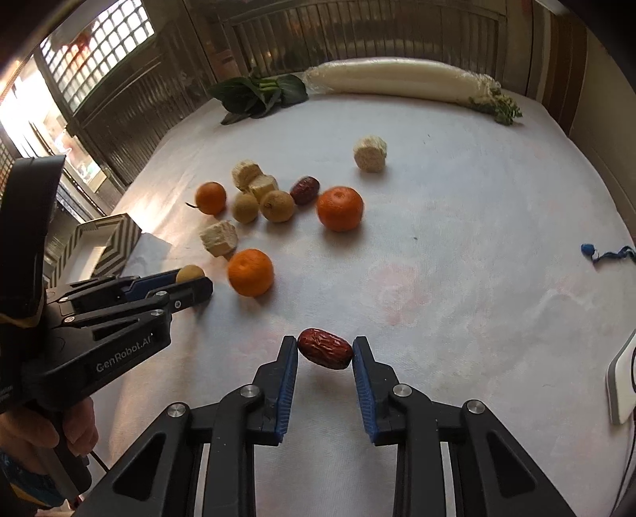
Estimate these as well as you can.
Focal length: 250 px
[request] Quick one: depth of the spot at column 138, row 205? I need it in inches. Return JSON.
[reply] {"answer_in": 11.2}
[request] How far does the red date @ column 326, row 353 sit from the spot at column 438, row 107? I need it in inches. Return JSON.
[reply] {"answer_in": 14.1}
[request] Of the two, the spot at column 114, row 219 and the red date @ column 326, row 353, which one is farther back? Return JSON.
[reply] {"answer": "spot at column 114, row 219"}
